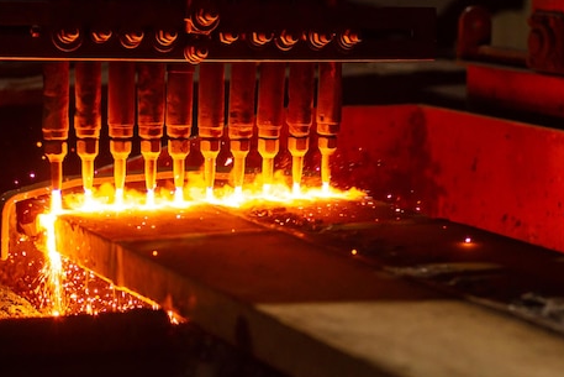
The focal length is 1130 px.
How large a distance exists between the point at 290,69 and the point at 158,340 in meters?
0.93

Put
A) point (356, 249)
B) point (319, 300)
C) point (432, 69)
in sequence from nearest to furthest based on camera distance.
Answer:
1. point (319, 300)
2. point (356, 249)
3. point (432, 69)

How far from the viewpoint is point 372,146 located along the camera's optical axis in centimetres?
439

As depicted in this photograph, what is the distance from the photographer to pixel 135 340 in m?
2.19

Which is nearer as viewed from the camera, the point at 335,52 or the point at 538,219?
the point at 335,52

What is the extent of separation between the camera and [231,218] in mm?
2666

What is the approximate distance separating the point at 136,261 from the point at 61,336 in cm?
25

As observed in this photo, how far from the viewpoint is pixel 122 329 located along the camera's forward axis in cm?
218

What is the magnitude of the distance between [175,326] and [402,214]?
767mm

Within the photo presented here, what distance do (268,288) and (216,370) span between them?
20 cm

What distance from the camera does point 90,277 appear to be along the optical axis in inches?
130

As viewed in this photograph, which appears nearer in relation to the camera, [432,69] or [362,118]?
[362,118]

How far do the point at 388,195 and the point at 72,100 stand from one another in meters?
1.26

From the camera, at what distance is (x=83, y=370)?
2141 mm

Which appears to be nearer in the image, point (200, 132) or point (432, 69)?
point (200, 132)

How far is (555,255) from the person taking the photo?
93.6 inches

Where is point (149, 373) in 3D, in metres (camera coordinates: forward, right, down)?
(2.18, -0.26, 0.36)

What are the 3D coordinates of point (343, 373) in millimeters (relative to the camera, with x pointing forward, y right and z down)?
(1690, 92, 277)

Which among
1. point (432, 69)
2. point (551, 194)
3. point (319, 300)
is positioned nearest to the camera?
point (319, 300)

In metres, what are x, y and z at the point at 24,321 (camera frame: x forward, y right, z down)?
(2.18, -0.50, 0.26)

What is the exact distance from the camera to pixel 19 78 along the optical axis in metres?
4.68

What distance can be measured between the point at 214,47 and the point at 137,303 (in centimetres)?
90

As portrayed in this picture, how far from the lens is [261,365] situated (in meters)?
2.01
